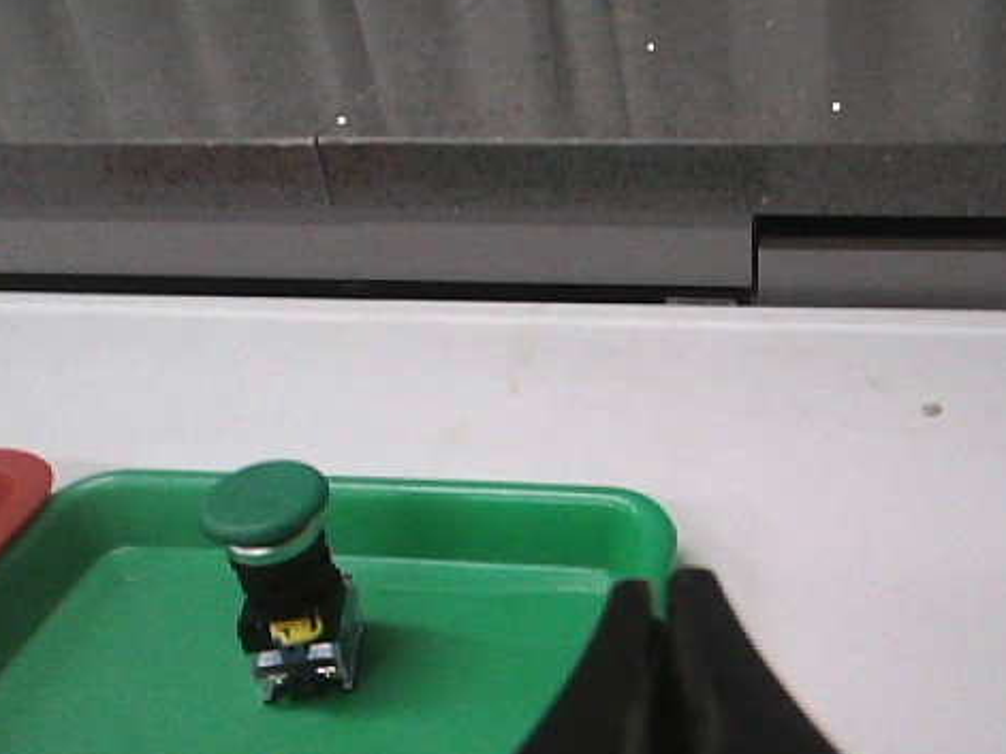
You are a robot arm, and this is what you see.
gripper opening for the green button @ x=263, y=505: 1.4 inches
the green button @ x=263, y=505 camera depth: 12.7 inches
